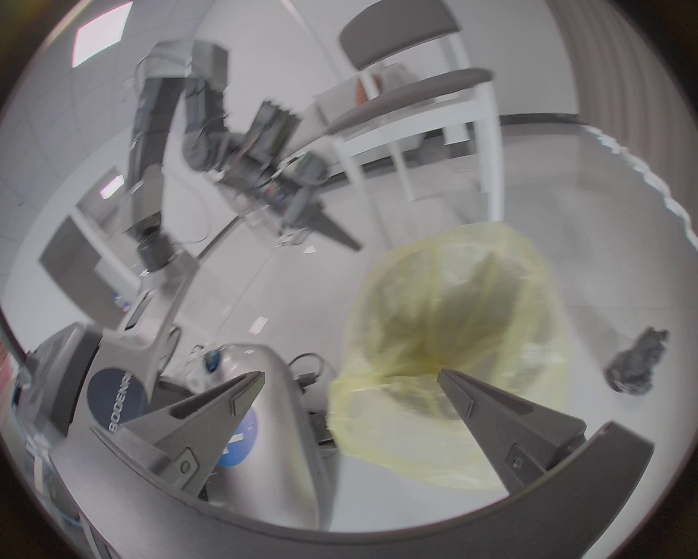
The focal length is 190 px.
the depth at point (221, 144) (cm)? Tell me briefly. Answer: The camera is 18.2 cm from point (221, 144).
How far into the scene is point (335, 253), counting from the camera (cm)? Tell me briefly. Answer: Depth: 83.6 cm.
How far is point (176, 272) from point (450, 170) (cm)? Tell me briefly. Answer: Roughly 123.4 cm in a straight line.
